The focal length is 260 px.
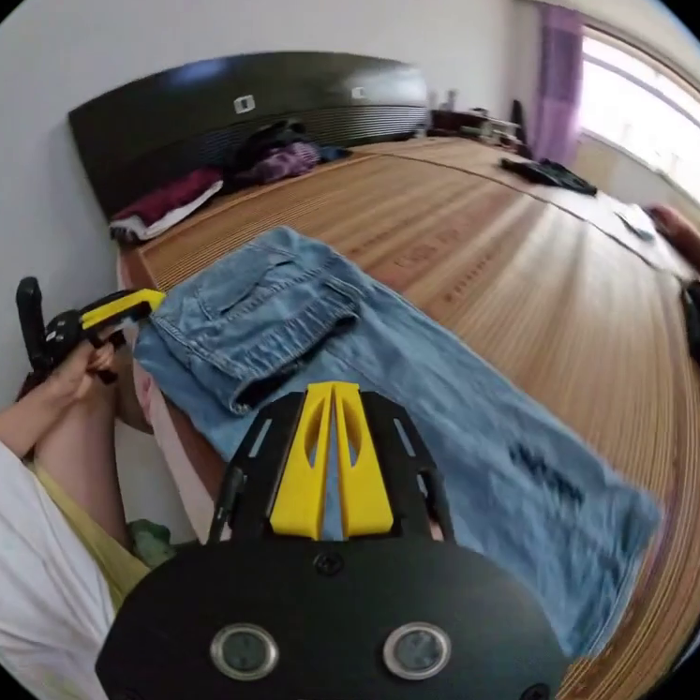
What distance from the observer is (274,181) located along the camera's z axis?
763 mm

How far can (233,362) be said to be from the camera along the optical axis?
0.25 m

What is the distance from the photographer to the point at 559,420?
23.2 cm

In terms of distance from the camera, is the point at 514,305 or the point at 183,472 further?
the point at 514,305

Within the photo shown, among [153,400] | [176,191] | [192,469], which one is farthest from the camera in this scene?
[176,191]

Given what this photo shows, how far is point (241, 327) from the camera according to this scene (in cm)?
28.0

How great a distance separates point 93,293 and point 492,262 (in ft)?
5.23

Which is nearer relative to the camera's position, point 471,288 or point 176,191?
point 471,288

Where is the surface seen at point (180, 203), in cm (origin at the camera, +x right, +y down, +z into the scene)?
(-49.3, -43.8, 61.5)

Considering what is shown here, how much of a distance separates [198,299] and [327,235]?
0.887 ft

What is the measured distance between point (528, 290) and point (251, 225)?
56.8cm

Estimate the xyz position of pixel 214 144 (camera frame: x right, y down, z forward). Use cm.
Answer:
(-56.1, -88.6, 84.1)

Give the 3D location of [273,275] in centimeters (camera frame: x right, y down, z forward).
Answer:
(-9.8, -9.6, 32.5)

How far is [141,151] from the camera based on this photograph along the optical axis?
0.66m

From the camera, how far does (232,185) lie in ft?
2.54

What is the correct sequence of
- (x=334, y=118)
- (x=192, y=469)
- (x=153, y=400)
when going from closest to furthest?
(x=192, y=469), (x=153, y=400), (x=334, y=118)

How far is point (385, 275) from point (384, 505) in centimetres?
36.5

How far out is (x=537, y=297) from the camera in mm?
352

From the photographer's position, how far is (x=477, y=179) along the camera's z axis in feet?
2.32

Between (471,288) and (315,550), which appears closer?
(315,550)

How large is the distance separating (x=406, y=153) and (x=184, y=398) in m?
1.20

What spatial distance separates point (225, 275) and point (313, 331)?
0.642 feet

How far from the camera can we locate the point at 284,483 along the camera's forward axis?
6.8cm
